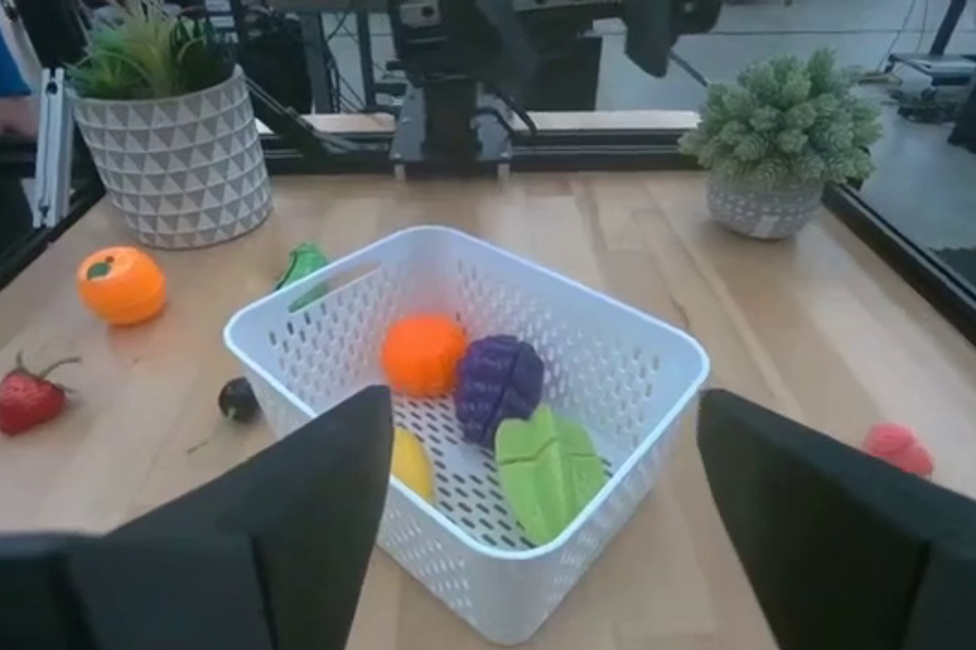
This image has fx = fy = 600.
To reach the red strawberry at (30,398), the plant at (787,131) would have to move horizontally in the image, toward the left.
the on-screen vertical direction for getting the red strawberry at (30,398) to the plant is up
